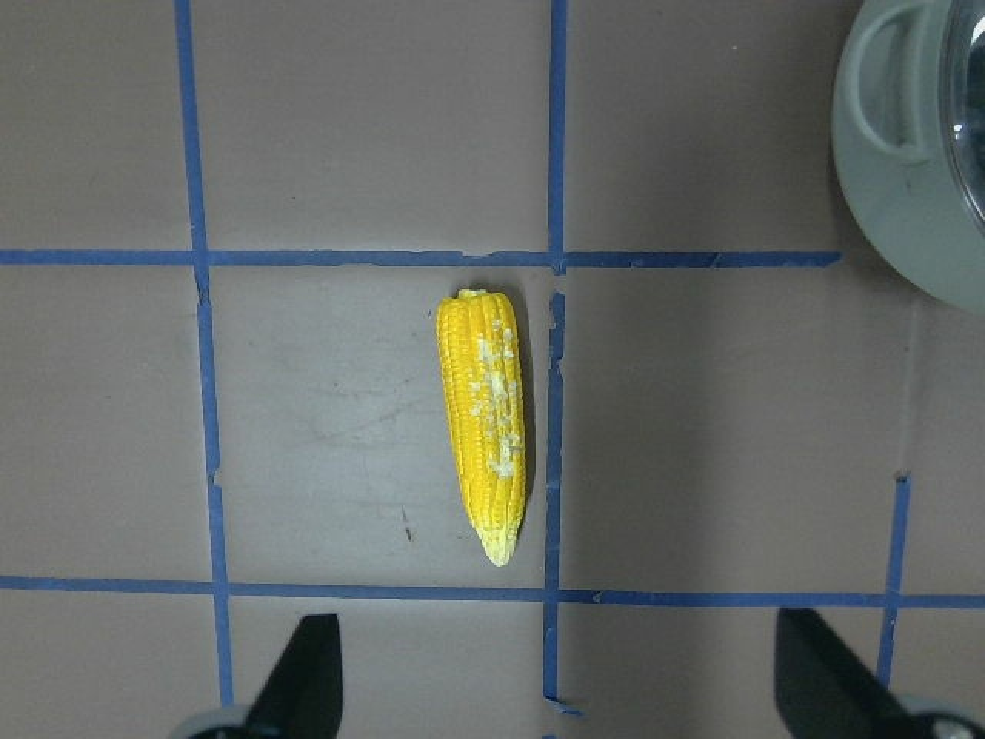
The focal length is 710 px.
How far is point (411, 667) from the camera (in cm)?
52.8
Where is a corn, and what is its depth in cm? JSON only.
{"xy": [477, 322], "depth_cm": 45.0}
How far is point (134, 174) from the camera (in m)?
0.472
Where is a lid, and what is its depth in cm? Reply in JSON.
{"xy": [962, 70], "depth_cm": 33.2}
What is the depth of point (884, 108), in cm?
37.5
